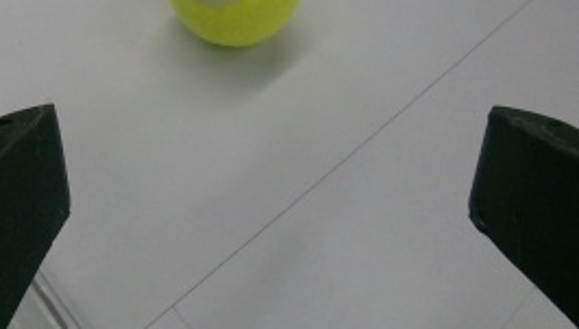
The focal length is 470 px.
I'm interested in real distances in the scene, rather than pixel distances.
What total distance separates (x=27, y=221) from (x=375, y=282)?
0.146 m

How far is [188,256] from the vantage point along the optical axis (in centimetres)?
18.6

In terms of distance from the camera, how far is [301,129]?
0.227 m

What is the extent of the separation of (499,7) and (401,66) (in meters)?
0.084

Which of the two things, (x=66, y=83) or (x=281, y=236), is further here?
(x=66, y=83)

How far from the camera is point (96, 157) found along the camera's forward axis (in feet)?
0.662

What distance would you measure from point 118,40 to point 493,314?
0.702 ft

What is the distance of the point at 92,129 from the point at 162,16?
3.15 inches

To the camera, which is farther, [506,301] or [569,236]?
[506,301]

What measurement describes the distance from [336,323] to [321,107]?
103 mm

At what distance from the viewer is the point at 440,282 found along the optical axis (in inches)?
7.83

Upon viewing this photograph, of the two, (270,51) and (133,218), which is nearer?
(133,218)

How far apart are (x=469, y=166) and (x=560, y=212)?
0.156m

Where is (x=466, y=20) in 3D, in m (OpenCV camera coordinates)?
(0.100, -0.082, 0.283)

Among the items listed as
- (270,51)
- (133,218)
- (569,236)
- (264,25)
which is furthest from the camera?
(270,51)

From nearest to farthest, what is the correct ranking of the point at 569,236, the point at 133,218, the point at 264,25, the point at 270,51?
1. the point at 569,236
2. the point at 133,218
3. the point at 264,25
4. the point at 270,51

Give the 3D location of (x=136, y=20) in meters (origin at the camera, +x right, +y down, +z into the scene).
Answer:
(-0.083, -0.077, 0.247)

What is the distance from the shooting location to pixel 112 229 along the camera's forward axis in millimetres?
187

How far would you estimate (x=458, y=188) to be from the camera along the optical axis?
0.734ft

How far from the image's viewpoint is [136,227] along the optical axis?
0.189 metres

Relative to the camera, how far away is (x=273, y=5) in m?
0.211

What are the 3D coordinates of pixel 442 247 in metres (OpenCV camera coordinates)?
(0.064, 0.035, 0.207)

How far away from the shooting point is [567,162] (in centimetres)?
7.8
